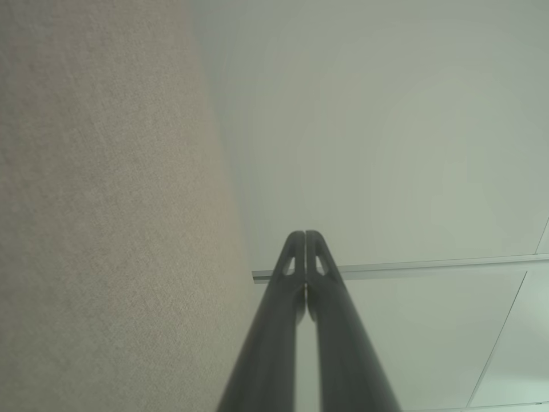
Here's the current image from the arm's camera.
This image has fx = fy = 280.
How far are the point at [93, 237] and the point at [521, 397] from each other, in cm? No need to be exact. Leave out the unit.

171

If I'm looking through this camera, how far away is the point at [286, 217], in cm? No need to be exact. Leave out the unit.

85

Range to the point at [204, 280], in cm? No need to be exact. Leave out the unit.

33

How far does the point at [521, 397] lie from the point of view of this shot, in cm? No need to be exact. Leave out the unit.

105

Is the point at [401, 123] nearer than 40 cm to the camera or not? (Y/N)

N.

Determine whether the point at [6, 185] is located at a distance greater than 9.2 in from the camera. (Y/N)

N.

